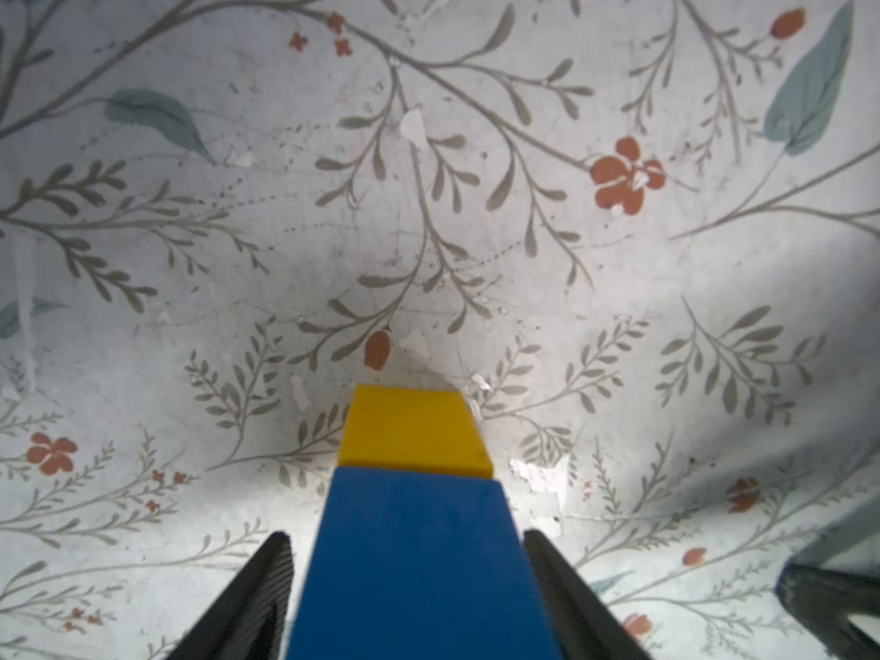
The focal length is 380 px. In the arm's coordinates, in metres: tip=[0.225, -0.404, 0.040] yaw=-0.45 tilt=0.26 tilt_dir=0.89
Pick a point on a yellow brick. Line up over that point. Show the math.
Yellow brick: at (412, 430)
Spot straight below the gripper: (398, 489)
Error right in the image ~ 0.002 m
Error up in the image ~ 0.031 m
Image right, in the arm's axes = (cos(yaw), sin(yaw)) = (cos(-0.45), sin(-0.45)) = (0.900, -0.435)
Image up, in the arm's axes = (-sin(yaw), cos(yaw)) = (0.435, 0.900)
Move = error right * image right + error up * image up = 0.002 * (0.900, -0.435) + 0.031 * (0.435, 0.900) = (0.015, 0.027) m
New position = tip + move = (0.225, -0.404) + (0.015, 0.027) = (0.240, -0.377) m
Distance to move = sqrt(0.015**2 + 0.027**2) = 0.031 m
Already lined up (within 0.02 m)? 0.031 >= 0.02, so no
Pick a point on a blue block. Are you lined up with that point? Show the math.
Blue block: at (420, 594)
Spot straight below the gripper: (398, 489)
Error right in the image ~ 0.000 m
Error up in the image ~ 0.028 m, after correcting for the viewing angle (in raw pixels, the point is below the landing spot)
Image right, in the arm's axes = (cos(yaw), sin(yaw)) = (cos(-0.45), sin(-0.45)) = (0.900, -0.435)
Image up, in the arm's axes = (-sin(yaw), cos(yaw)) = (0.435, 0.900)
Move = error right * image right + error up * image up = 0.000 * (0.900, -0.435) + 0.028 * (0.435, 0.900) = (0.012, 0.025) m
New position = tip + move = (0.225, -0.404) + (0.012, 0.025) = (0.237, -0.379) m
Distance to move = sqrt(0.012**2 + 0.025**2) = 0.028 m
Lined up (within 0.02 m)? 0.028 >= 0.02, so no
